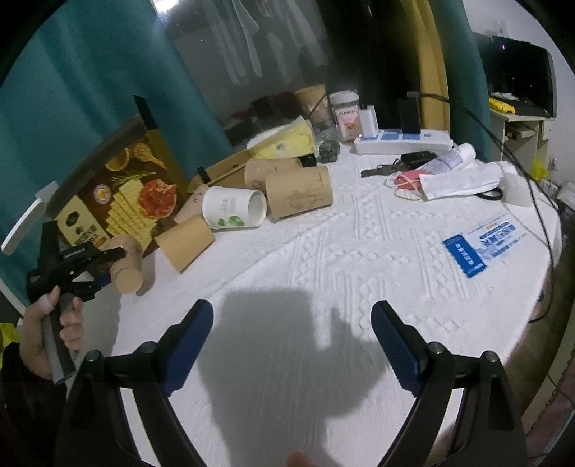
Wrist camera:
> Tell me whether point (326, 173) is closer to the camera than point (145, 192).
A. Yes B. No
A
> Can you measure point (107, 216) to point (259, 344)?
A. 93.8 centimetres B. 26.1 centimetres C. 40.0 centimetres D. 61.2 centimetres
C
> distance from camera to point (366, 232)?
A. 13.5 centimetres B. 46.7 centimetres C. 86.9 centimetres D. 25.1 centimetres
D
